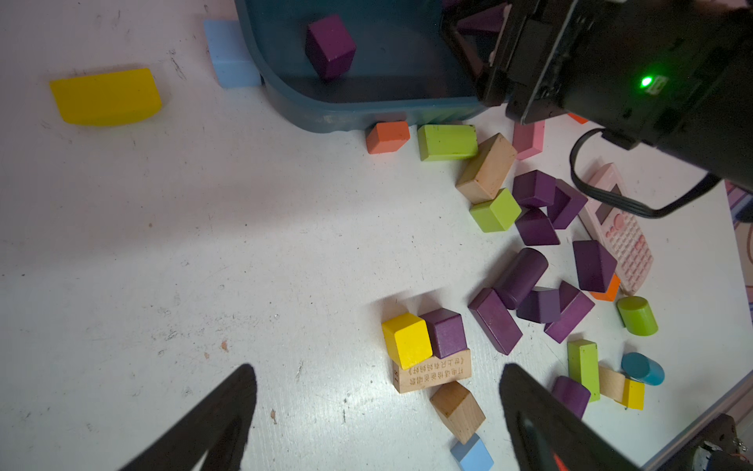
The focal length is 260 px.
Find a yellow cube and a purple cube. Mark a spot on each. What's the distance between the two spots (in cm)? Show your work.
Yellow cube: pixel (406, 332), depth ≈ 21.1 cm
Purple cube: pixel (330, 46), depth ≈ 20.3 cm
Difference in the image plane ≈ 21.7 cm
Depth difference = 21.1 - 20.3 = 0.8 cm
Straight-line distance = √(difference in the image plane² + depth difference²) = √(21.7² + 0.8²) = 21.7 cm
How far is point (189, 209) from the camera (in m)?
0.192
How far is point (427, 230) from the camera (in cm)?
25.7
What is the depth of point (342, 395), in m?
0.220
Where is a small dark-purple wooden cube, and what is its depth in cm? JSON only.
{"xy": [534, 183], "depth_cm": 27.3}
